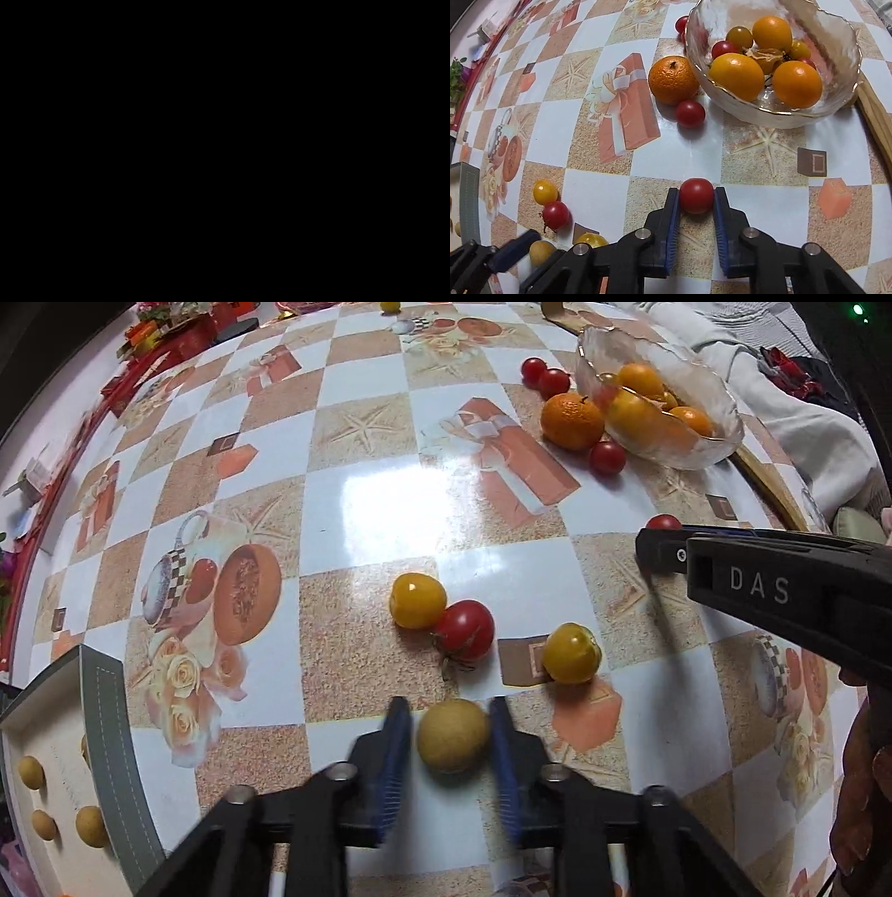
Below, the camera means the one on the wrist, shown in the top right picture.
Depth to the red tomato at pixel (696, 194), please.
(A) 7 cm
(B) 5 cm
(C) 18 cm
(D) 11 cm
D

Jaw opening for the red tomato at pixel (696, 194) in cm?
2 cm

